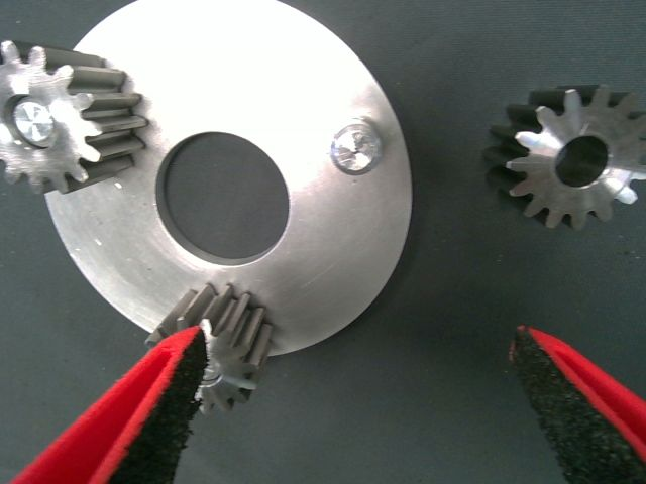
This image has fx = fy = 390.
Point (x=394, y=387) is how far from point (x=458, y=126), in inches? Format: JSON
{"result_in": 4.4}
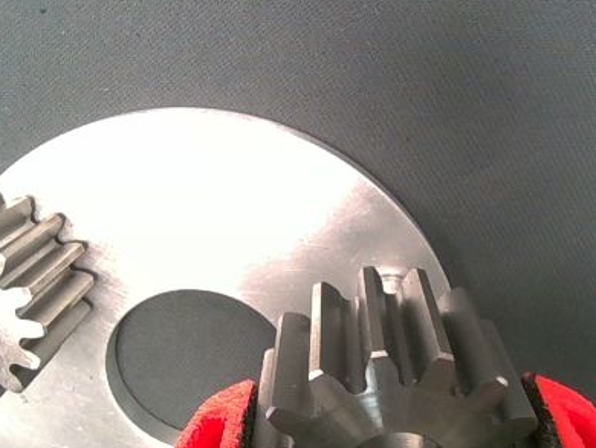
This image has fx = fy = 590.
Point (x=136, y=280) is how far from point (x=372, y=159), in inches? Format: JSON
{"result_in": 2.5}
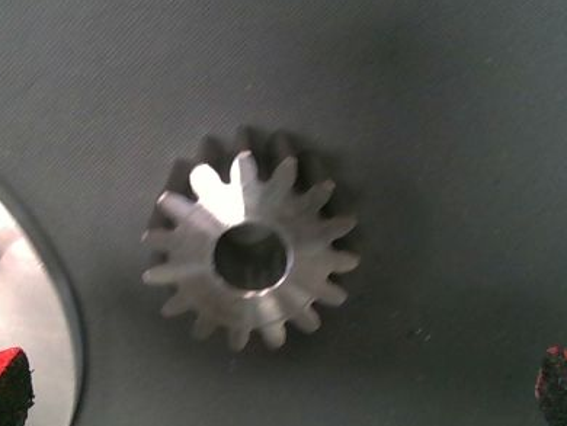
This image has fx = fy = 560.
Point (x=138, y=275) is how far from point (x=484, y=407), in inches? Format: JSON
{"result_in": 3.9}
